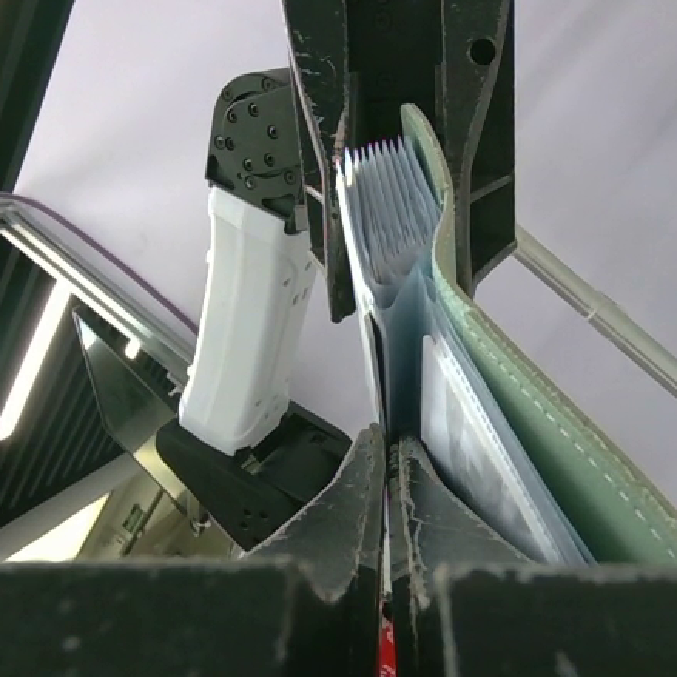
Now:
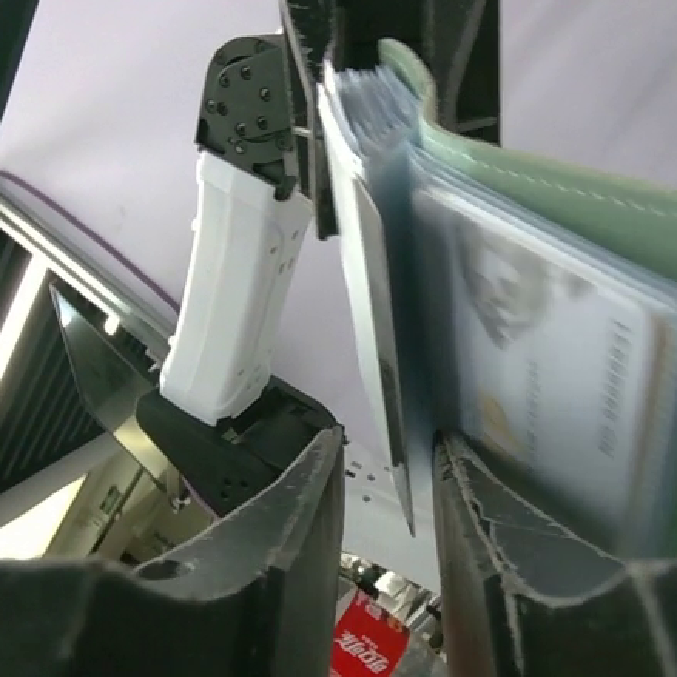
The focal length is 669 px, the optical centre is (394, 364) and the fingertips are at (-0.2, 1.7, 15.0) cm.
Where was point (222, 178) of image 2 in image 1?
[233, 212]
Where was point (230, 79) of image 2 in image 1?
[238, 115]
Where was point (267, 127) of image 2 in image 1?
[275, 163]
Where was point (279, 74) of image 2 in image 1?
[287, 113]
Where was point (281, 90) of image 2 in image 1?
[288, 127]
